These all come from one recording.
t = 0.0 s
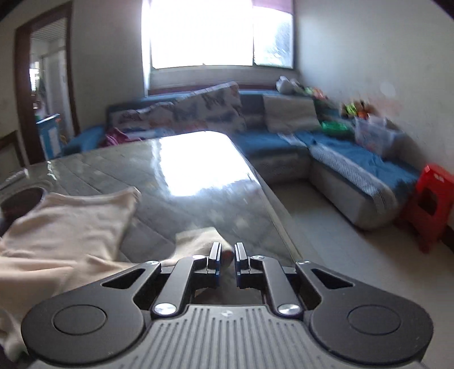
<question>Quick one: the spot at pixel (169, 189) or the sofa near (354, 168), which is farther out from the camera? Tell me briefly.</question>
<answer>The sofa near (354, 168), it's more distant.</answer>
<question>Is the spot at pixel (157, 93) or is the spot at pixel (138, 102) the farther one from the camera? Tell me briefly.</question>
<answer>The spot at pixel (157, 93) is the more distant one.</answer>
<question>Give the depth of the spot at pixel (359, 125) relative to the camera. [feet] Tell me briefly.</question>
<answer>Estimated at 5.0 feet.</answer>
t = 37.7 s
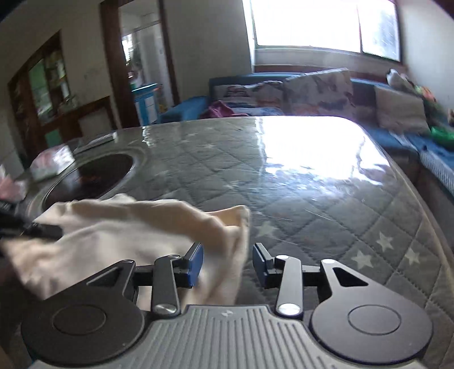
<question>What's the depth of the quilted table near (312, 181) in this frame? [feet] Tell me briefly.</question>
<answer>Maybe 0.9 feet.</answer>
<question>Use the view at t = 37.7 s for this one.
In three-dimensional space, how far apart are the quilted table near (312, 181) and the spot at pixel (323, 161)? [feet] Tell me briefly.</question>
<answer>0.2 feet</answer>
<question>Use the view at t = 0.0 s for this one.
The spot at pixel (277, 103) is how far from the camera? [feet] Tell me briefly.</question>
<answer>I'd say 6.3 feet.</answer>
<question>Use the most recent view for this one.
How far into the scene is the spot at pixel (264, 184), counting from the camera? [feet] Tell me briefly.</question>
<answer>Its depth is about 0.9 feet.</answer>
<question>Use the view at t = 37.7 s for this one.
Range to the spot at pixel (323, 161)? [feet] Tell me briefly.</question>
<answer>It's 1.0 feet away.</answer>
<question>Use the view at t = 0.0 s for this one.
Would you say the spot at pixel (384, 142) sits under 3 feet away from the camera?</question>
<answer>no</answer>
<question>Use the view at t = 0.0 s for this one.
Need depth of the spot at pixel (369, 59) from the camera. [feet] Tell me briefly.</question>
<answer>The depth is 4.5 feet.</answer>
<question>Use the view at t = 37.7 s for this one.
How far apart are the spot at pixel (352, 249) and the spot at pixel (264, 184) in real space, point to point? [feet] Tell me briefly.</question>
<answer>Straight line: 0.5 feet.</answer>
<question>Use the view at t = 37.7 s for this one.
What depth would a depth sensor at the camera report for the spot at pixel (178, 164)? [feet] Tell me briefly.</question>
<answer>It's about 1.2 feet away.</answer>
